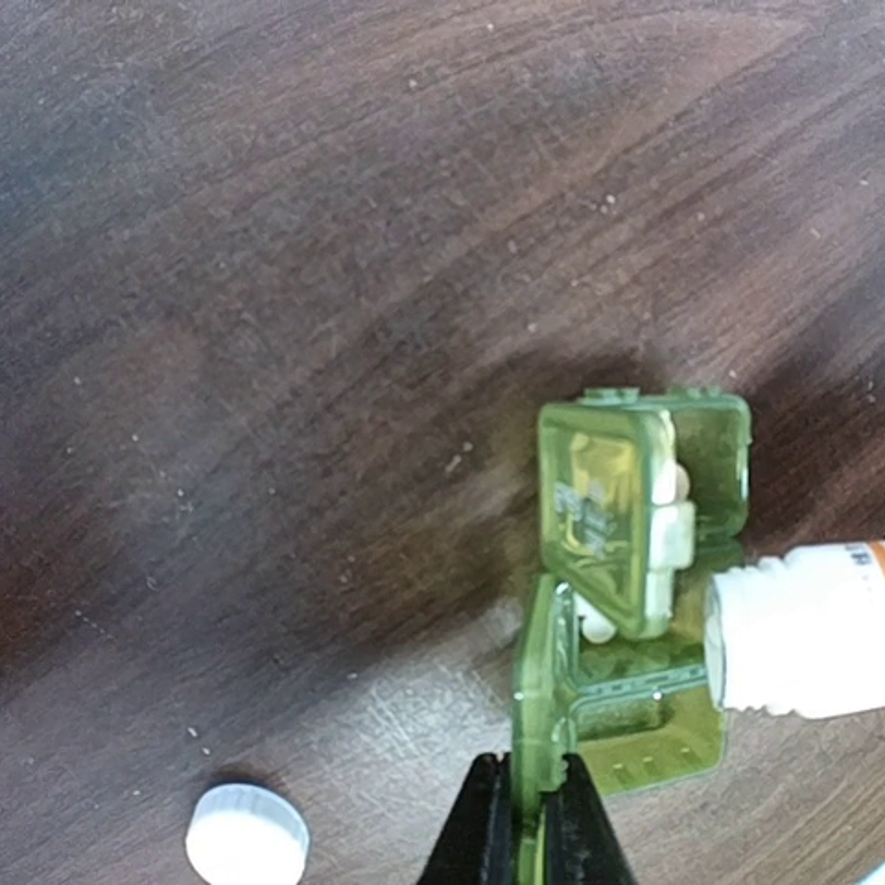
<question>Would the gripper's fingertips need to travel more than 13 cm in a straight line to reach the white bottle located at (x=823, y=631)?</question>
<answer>no</answer>
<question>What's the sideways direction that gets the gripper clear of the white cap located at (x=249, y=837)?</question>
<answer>right</answer>
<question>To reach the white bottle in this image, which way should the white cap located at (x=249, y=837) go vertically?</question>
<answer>up</answer>
